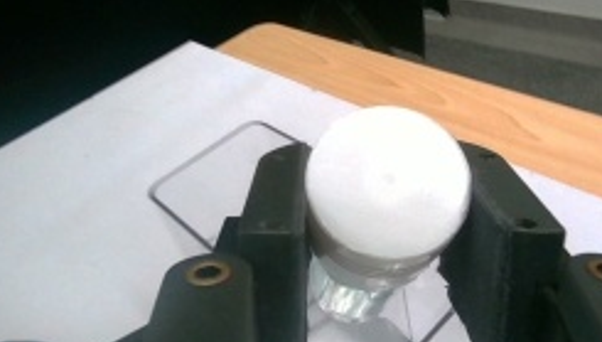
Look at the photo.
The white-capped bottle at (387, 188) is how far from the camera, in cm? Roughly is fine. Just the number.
8
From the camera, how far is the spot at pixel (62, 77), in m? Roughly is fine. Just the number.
0.92
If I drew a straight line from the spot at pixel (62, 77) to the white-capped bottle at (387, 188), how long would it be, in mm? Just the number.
946
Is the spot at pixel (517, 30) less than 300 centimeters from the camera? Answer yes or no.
yes
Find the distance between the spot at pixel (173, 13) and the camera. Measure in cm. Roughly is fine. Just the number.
104
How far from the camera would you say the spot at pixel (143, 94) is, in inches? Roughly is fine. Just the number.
20
